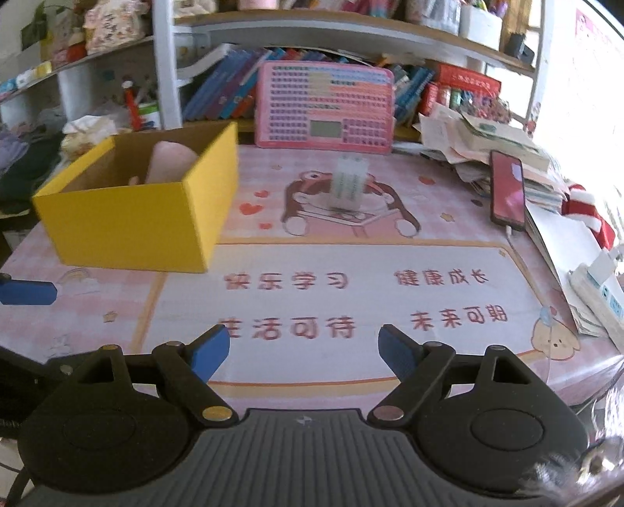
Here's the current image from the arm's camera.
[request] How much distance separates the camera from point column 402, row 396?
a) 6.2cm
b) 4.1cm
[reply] a
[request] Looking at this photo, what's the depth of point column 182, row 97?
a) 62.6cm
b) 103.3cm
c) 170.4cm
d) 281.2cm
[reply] a
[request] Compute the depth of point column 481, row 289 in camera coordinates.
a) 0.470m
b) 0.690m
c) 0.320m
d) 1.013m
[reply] c
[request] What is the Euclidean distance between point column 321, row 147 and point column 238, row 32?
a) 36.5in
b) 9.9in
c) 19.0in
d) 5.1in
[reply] c
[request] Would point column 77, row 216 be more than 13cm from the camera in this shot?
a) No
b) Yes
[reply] b
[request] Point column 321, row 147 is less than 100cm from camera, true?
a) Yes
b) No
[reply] a
